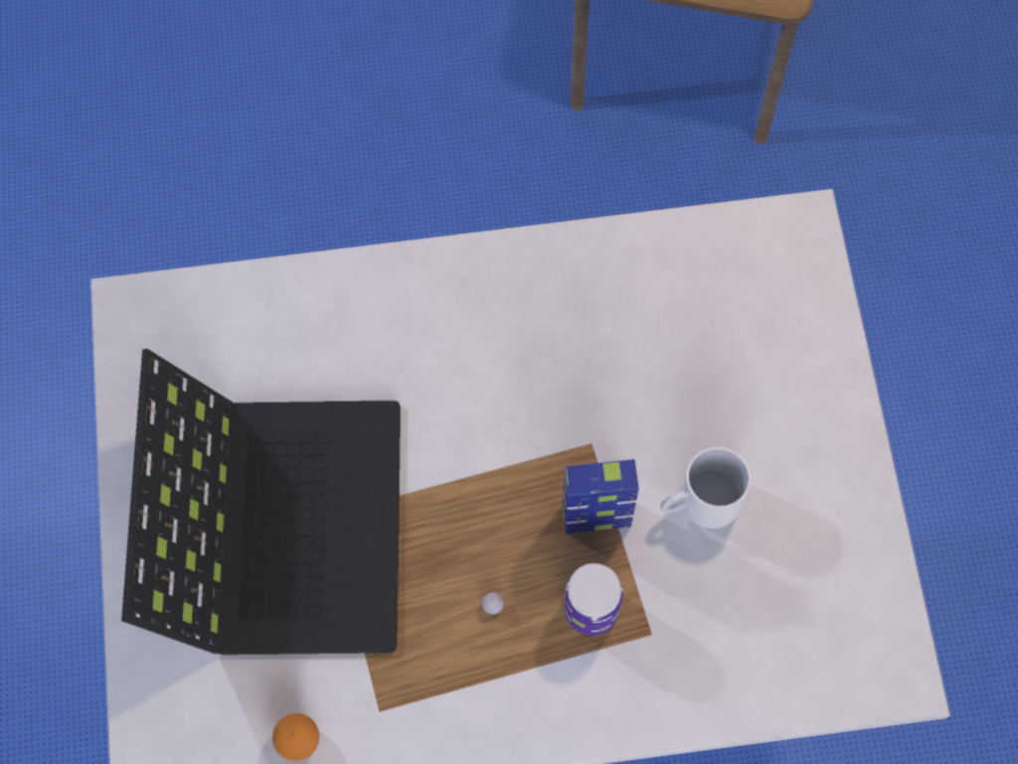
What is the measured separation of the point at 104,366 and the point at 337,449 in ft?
1.186

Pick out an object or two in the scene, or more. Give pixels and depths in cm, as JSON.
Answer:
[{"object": "mug", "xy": [712, 488], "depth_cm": 222.1}, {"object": "ball", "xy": [492, 603], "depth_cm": 214.3}]

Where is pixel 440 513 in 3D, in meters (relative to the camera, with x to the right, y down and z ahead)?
(-0.093, 0.180, 2.218)

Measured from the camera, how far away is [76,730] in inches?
113.68

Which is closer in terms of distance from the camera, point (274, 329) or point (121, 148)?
point (274, 329)

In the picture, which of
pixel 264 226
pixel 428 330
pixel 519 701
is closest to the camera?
pixel 519 701

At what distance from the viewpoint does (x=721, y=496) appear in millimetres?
2217

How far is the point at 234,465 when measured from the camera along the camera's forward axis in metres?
2.235

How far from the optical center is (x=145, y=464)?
6.686 feet

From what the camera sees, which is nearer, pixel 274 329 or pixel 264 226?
pixel 274 329

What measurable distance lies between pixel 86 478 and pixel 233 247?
1.774ft

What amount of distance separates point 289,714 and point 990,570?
57.58 inches

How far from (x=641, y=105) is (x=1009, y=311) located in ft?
2.756

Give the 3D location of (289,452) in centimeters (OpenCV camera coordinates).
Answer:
(-30.3, 9.7, 223.9)

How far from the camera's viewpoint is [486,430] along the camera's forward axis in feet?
7.416

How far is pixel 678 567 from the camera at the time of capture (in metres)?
2.186

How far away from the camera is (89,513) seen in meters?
3.031

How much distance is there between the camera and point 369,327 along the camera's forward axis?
7.606 feet
